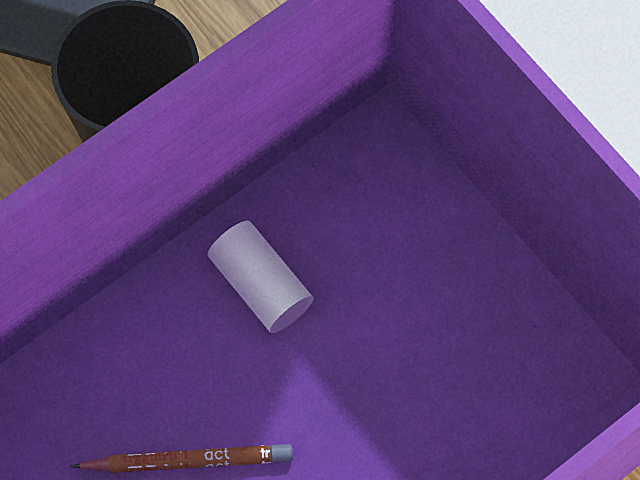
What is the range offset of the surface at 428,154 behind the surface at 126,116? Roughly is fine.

18 cm

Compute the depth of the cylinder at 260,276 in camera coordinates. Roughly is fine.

102 cm

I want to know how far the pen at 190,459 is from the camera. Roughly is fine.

100 cm

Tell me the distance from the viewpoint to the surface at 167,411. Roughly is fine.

102 cm

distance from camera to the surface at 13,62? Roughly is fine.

109 cm

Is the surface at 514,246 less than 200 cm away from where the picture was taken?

yep

